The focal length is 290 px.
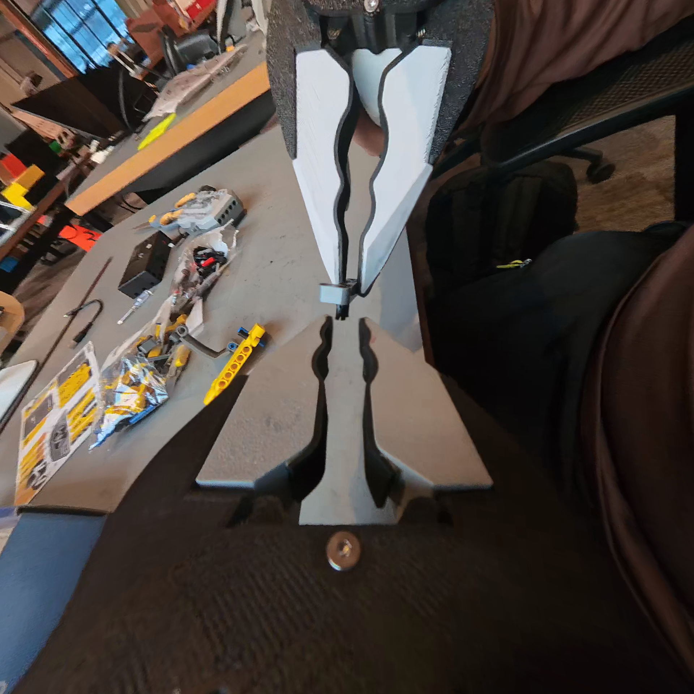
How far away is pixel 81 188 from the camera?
2.196ft

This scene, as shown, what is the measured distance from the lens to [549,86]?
0.23m

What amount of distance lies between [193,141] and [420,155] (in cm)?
63.6

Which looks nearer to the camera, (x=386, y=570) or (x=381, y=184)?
(x=386, y=570)

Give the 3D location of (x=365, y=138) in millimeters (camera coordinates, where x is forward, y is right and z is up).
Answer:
(181, 12, 130)

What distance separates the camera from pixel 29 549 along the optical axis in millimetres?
185

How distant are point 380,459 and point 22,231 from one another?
2179 millimetres

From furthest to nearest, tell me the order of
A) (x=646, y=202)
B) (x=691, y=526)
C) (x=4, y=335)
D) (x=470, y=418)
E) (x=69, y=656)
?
(x=646, y=202) > (x=4, y=335) > (x=691, y=526) > (x=470, y=418) > (x=69, y=656)

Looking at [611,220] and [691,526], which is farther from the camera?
[611,220]

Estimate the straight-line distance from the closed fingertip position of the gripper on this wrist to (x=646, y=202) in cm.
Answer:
120.2

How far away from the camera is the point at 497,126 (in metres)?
0.25

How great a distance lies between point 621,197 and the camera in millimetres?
897

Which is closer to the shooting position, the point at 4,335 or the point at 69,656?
the point at 69,656

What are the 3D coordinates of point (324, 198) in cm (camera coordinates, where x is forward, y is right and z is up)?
(13.7, -1.0, 7.0)

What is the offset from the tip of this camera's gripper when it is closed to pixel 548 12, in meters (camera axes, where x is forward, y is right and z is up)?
(0.025, 0.123, 0.189)

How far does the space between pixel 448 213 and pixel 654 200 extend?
0.71 metres

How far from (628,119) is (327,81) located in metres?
0.22

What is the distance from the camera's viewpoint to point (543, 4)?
0.17 metres

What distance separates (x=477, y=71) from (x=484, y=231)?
1.951 feet

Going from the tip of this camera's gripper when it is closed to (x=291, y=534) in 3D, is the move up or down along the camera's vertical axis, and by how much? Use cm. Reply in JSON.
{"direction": "down", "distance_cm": 4.8}

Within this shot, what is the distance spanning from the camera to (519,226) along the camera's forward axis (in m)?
0.59

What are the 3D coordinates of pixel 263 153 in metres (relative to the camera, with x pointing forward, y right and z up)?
(0.490, -0.140, 0.325)

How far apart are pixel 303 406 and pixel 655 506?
0.18 m

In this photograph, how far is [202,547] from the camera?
5.0cm

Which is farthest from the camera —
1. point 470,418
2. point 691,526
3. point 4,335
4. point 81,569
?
point 4,335

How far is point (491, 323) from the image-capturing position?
25.7cm

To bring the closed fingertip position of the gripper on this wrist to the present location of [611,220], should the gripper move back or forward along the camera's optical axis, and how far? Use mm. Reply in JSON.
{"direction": "forward", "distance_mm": 726}
